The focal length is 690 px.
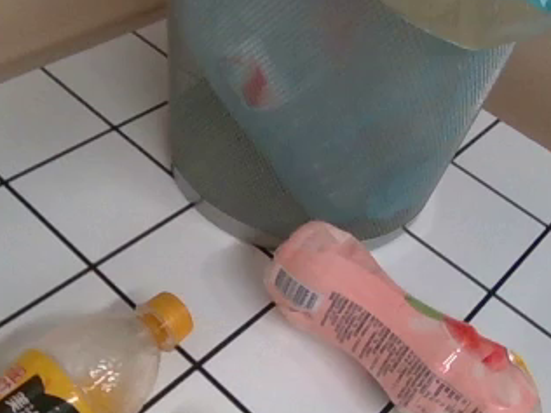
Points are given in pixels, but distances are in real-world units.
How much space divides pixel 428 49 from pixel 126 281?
0.785 feet

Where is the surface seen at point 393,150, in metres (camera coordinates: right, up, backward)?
(0.072, 0.034, -0.425)

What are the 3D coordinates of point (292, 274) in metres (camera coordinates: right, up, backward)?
(0.010, -0.040, -0.408)

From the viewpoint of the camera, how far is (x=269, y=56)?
38.4 centimetres

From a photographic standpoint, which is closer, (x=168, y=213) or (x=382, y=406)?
(x=382, y=406)

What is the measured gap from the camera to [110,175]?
0.516m

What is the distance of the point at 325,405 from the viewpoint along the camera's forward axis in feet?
1.356

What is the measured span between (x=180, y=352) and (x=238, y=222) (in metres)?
0.108

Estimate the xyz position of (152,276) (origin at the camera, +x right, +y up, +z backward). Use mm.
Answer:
(-82, -47, -458)

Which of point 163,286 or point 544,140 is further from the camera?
point 544,140

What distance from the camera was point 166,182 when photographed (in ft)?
1.711

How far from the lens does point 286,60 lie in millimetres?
380

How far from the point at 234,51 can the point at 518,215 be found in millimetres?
292

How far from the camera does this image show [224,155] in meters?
0.462

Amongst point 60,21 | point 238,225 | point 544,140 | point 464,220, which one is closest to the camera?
point 238,225

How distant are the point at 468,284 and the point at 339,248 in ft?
0.452

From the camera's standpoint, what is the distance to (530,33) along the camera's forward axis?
0.330 m

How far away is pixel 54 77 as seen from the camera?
1.912 ft

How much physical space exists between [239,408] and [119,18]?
1.415ft

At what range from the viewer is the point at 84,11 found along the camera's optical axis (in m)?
0.647

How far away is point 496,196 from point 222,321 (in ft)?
0.880

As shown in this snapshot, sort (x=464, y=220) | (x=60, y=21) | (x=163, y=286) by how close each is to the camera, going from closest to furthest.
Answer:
1. (x=163, y=286)
2. (x=464, y=220)
3. (x=60, y=21)

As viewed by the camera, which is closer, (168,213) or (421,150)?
(421,150)
